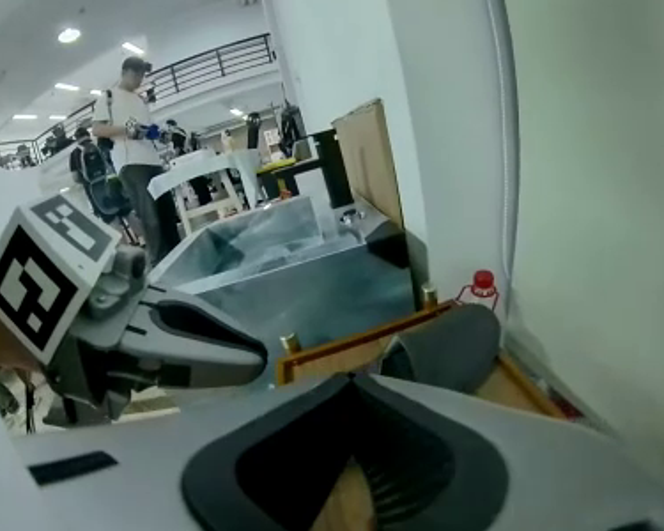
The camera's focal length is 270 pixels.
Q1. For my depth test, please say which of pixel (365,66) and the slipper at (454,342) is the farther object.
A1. pixel (365,66)

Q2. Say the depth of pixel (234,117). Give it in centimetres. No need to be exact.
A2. ~559 cm

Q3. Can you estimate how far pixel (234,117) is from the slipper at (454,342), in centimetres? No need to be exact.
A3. ~684 cm

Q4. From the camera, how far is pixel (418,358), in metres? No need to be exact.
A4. ~0.29 m

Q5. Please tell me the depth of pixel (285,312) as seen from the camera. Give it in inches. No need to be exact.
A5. ~16 in

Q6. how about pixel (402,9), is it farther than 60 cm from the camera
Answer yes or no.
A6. no

